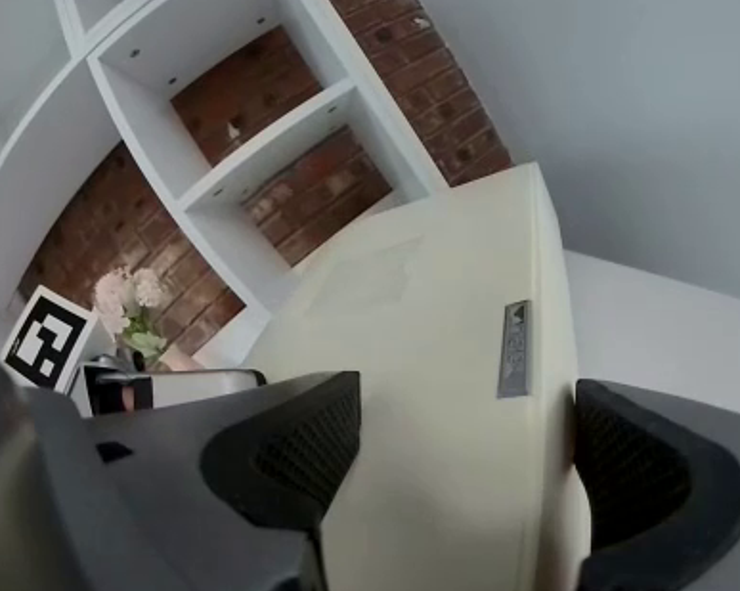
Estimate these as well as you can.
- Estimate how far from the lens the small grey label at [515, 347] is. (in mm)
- 83 mm
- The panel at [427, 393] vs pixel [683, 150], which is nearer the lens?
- the panel at [427, 393]
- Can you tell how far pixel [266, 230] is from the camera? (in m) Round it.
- 0.65 m
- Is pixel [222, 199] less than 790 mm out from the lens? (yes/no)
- yes
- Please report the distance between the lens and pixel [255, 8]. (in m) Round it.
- 0.35 m
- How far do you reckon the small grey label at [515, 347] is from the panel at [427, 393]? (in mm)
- 33 mm
